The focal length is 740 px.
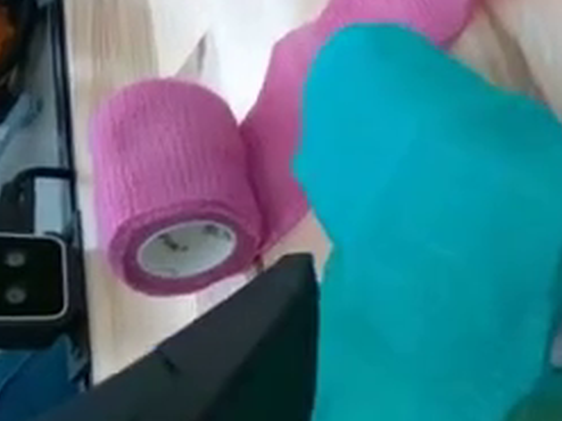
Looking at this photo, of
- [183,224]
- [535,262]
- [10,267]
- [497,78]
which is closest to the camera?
[535,262]

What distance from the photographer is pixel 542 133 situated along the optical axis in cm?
13.1

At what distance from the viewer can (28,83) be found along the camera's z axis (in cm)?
308.8

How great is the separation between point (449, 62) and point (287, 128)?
81 millimetres

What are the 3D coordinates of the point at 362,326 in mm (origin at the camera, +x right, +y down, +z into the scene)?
(16, 23, 145)

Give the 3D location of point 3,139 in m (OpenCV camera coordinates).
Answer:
(-1.096, -0.291, 3.170)

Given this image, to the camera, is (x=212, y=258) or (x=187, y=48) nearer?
(x=212, y=258)

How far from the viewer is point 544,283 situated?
0.370 ft

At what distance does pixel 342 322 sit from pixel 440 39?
75 millimetres

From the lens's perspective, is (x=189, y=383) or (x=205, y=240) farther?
(x=205, y=240)

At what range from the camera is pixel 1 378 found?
2.280ft

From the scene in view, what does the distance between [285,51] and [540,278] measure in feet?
0.443

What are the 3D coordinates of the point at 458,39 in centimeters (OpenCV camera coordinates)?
(4.3, -4.2, 17.4)

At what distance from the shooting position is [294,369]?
0.290 feet

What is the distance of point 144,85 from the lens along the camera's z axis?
239mm

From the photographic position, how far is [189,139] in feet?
0.728

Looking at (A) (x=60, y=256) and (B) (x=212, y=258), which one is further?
(A) (x=60, y=256)

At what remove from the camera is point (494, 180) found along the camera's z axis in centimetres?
12.2

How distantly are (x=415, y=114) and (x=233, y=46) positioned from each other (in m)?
0.147

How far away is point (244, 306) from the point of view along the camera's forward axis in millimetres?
86

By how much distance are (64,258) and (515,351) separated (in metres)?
0.277

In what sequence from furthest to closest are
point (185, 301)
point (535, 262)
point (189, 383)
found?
point (185, 301) > point (535, 262) > point (189, 383)

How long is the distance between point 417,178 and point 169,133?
107 mm
